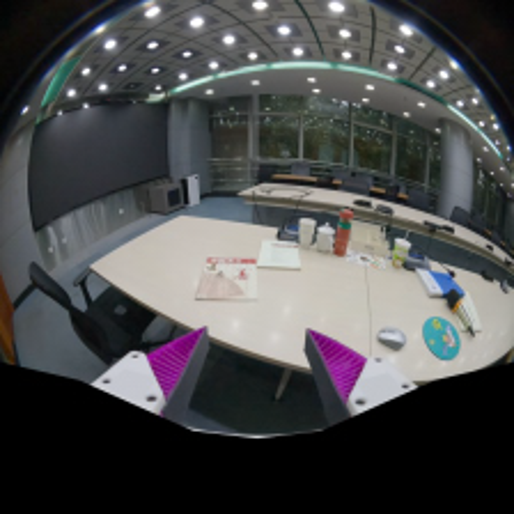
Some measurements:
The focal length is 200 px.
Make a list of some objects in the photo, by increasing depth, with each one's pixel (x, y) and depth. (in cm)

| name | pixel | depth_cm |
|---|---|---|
| white computer mouse | [393, 338] | 43.3 |
| magazine | [223, 278] | 75.0 |
| green and white cup | [400, 248] | 76.4 |
| black office chair | [111, 324] | 81.8 |
| red thermos bottle | [343, 232] | 87.2 |
| white notebook | [271, 253] | 91.9 |
| black office chair | [359, 187] | 253.7 |
| black office chair | [391, 191] | 263.1 |
| black office chair | [418, 200] | 271.8 |
| black office chair | [299, 168] | 440.7 |
| black office chair | [267, 173] | 449.9 |

